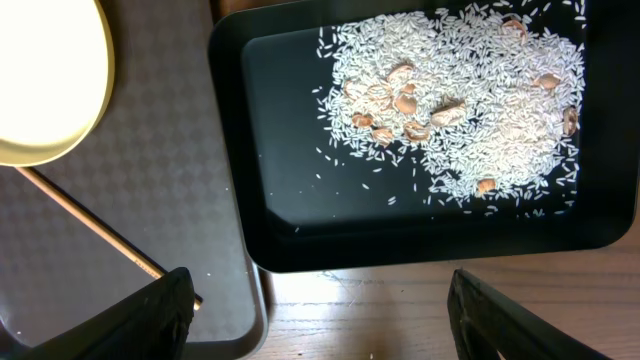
In the end effector's frame, what is the left/right and up/down move toward the yellow plate at pixel x=56, y=58? Reply in plain English.
=> The end effector points straight at the yellow plate at pixel x=56, y=58 after shifting 21.2 centimeters left and 5.2 centimeters up.
Euclidean distance, fingertips → the black tray at pixel x=316, y=229? Reply in plain English.
=> Right now, the black tray at pixel x=316, y=229 is 18.4 centimeters from the gripper tips.
Give me the depth of the yellow plate at pixel x=56, y=58. Reply in plain English.
=> The distance from the camera to the yellow plate at pixel x=56, y=58 is 25.9 centimeters.
